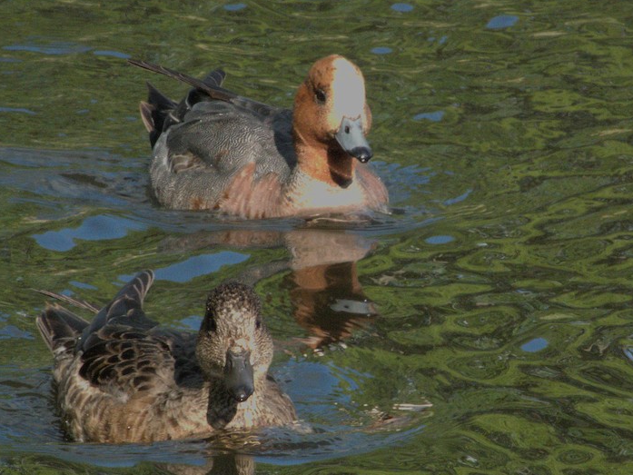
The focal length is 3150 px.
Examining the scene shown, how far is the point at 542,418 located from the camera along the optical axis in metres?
14.3

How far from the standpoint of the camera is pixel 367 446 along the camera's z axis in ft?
46.4

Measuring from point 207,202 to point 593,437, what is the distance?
831 centimetres

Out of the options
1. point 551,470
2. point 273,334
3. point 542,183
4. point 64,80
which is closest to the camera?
point 551,470

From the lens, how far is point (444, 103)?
24.4 m

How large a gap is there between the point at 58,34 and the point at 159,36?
852 millimetres

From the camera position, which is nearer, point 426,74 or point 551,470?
point 551,470

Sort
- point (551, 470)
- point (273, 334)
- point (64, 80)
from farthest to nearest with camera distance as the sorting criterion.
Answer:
point (64, 80), point (273, 334), point (551, 470)

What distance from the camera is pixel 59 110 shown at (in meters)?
24.3

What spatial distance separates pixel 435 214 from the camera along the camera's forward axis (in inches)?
821

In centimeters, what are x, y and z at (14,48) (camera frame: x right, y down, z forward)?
(-248, -155, 2590)

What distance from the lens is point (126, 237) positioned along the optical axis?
66.7 ft

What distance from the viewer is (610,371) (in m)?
15.3

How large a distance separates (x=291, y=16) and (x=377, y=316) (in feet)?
33.8

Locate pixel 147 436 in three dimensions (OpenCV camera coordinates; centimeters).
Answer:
(-77, 91, 1441)

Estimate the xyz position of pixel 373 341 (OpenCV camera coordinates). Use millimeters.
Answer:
(302, 547, 16634)

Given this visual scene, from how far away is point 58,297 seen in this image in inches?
667

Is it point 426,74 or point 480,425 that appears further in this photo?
point 426,74

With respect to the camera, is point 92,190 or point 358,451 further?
point 92,190

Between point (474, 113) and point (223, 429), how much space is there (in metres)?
9.94

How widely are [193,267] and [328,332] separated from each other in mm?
2218

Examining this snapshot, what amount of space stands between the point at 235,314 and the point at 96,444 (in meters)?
1.04

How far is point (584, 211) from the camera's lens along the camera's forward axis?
65.3 feet
